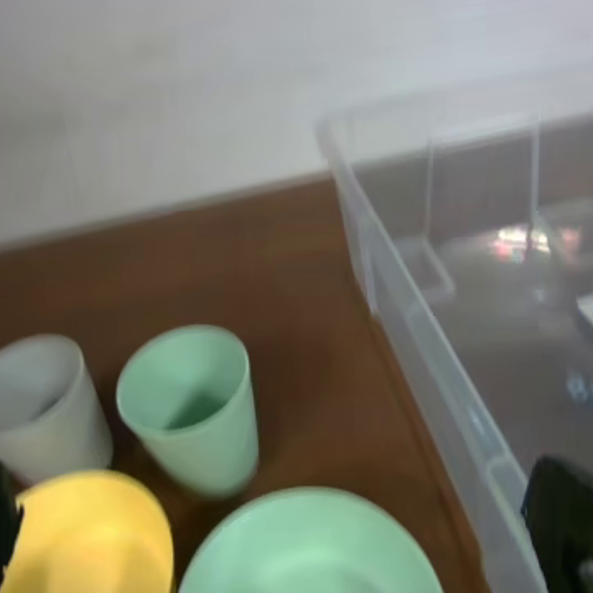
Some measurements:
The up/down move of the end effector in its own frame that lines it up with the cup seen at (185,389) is 0.14 m down.
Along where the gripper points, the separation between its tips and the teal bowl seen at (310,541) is 0.13 m.
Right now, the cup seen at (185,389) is 0.26 m from the gripper tips.
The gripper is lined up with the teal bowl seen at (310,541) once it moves 0.02 m to the right and 0.17 m down.
